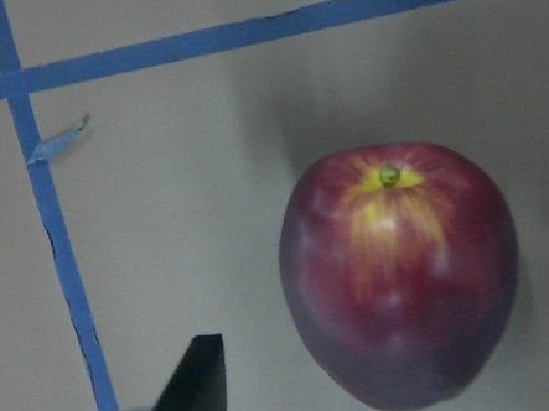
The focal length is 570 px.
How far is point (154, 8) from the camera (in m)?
0.224
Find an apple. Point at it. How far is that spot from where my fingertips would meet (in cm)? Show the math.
Where the fingertips would meet: pixel (396, 345), depth ≈ 16.0 cm
Apple: pixel (399, 239), depth ≈ 17.5 cm
Ahead = object depth - fingertip depth = 17.5 - 16.0 = 1.5 cm
Right of the fingertips ≈ 0.2 cm
Down from the fingertips ≈ -2.7 cm
Straight-line distance = sqrt(ahead^2 + right^2 + down^2) = sqrt(1.5^2 + 0.2^2 + (-2.7)^2) = 3.1 cm
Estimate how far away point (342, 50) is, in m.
0.220
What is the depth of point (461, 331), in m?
0.177
